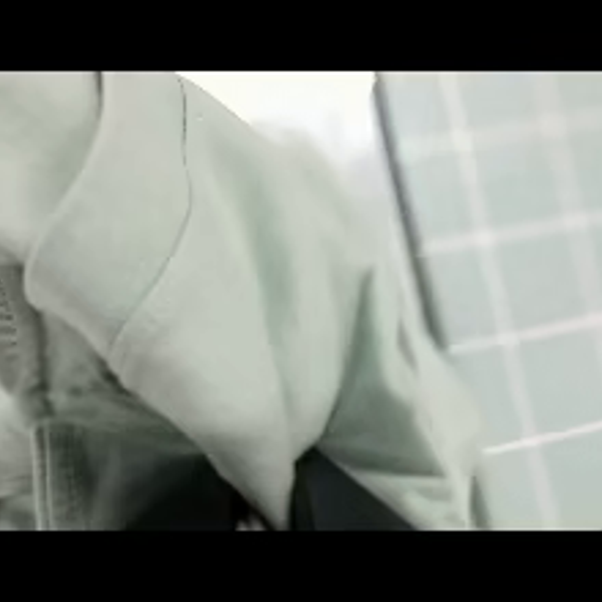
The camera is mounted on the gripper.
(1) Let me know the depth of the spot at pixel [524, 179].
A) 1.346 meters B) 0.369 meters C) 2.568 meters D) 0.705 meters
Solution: B
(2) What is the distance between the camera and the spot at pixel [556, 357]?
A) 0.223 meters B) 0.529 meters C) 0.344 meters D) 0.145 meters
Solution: C
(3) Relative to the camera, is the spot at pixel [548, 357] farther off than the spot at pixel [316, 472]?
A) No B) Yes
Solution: B
